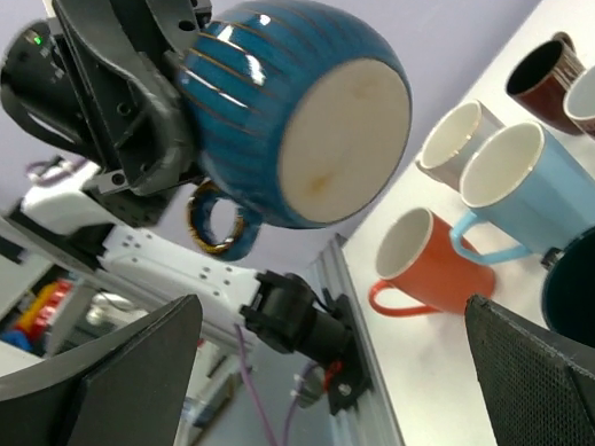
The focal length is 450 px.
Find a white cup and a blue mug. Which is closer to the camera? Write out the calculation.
White cup: pixel (469, 124), depth ≈ 44.8 cm
Blue mug: pixel (296, 92), depth ≈ 14.5 cm
Comparison: 14.5 < 44.8
Answer: blue mug
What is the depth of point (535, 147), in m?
0.347
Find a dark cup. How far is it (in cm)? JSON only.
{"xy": [540, 80], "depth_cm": 45.1}
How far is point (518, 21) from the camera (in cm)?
74.8
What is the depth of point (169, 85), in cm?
16.6
